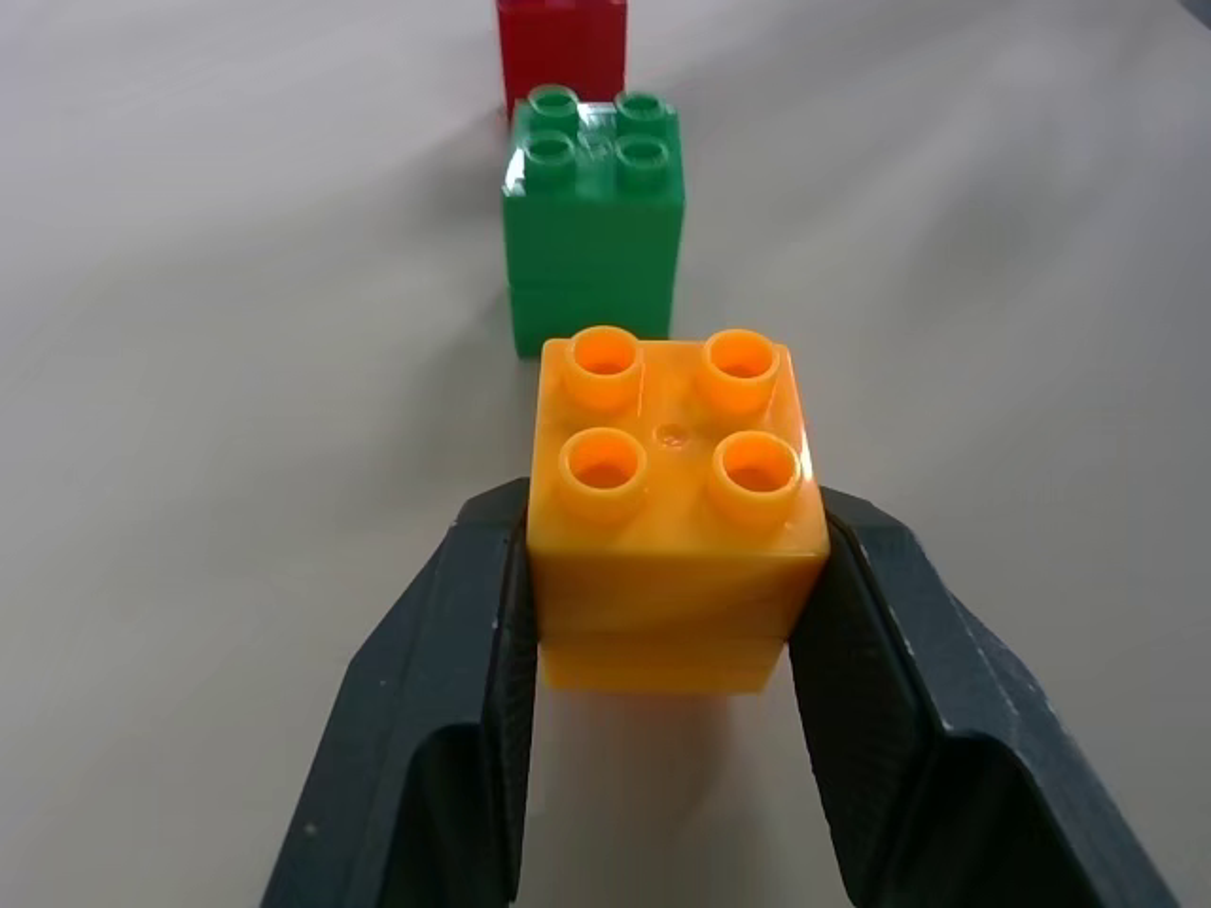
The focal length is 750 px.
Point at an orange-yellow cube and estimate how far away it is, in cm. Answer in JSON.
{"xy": [665, 513], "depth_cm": 7.9}
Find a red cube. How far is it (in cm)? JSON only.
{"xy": [561, 50], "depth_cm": 18.5}
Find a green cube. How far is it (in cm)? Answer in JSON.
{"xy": [589, 227], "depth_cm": 13.0}
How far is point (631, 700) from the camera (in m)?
0.095
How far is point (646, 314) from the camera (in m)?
0.146
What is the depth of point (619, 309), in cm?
14.5
